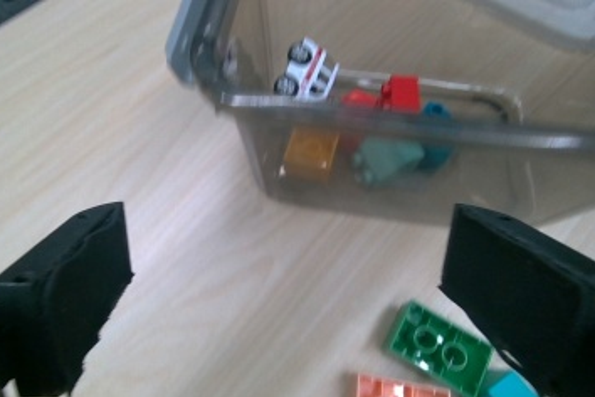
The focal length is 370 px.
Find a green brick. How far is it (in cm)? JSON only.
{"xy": [439, 349], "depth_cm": 20.6}
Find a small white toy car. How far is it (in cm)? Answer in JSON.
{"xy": [306, 66], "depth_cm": 25.8}
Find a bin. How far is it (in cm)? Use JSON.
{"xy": [402, 140], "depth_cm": 13.8}
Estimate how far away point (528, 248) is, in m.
0.070
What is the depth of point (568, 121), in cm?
27.9
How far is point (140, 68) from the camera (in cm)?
33.0
